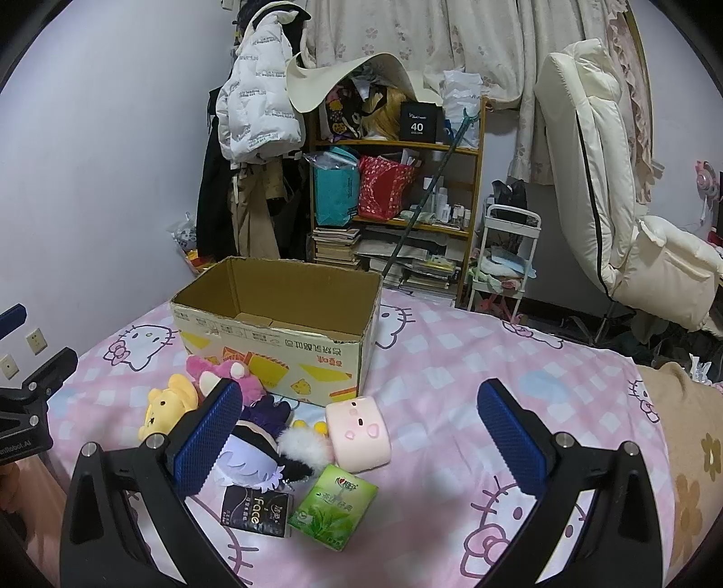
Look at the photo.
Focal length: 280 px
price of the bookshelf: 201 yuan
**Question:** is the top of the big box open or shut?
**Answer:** open

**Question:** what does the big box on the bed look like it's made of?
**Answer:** cardboard

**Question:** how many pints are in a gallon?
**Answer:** 8 pints

**Question:** Need the camera-distance difference: the yellow dog plush @ x=167, y=405 minus the green tissue pack @ x=334, y=506. Measure in mm. Number only.
**Answer:** 40

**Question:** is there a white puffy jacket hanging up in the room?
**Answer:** yes, there is

**Question:** distance from camera to the point at x=510, y=267? Measure in mm. Number only.
**Answer:** 906

**Question:** Along the viewing direction, how far away is the purple-and-white doll @ x=255, y=447? Measure in mm. Number only.
**Answer:** 222

**Question:** Which object, the pale pink cylinder plush @ x=359, y=429 or the white cart @ x=507, y=262, has more distance to the camera?
**Answer:** white cart

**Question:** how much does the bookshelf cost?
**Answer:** 201 yuan

